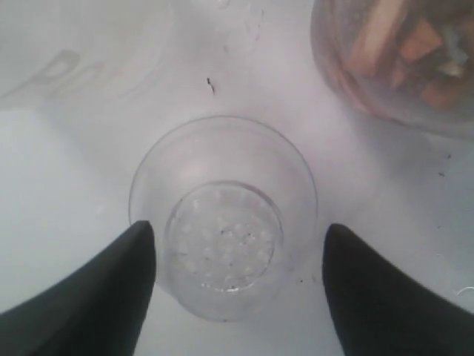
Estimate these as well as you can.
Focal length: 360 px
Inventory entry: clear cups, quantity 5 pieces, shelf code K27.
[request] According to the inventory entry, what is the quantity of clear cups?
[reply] 5 pieces
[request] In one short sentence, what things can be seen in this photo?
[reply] A clear round cup-like container, a see-through container with orange-brown pieces, a whitish object at the upper left and two dark gripper fingers are on a white surface.
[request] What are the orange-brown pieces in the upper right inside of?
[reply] A see-through round container
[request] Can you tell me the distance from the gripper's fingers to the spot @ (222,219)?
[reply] about 66 mm
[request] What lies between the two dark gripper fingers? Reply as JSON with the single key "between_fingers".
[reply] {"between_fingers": "clear round cup-like container"}
